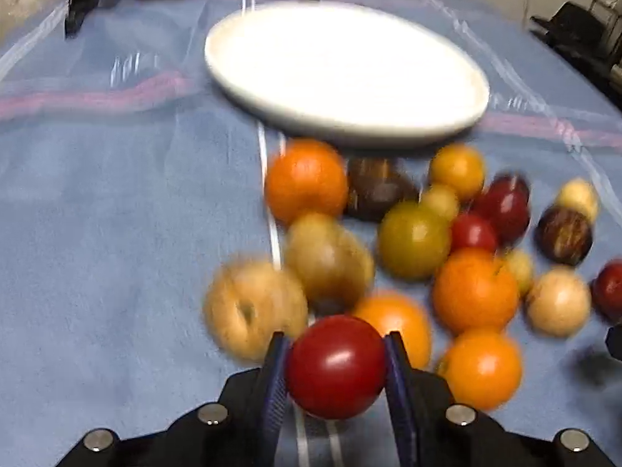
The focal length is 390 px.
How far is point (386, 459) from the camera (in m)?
0.138
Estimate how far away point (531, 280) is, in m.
0.192
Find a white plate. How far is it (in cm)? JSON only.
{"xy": [326, 68], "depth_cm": 33.2}
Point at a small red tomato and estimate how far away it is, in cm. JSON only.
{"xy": [336, 365], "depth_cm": 10.2}
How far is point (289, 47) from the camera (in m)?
0.348
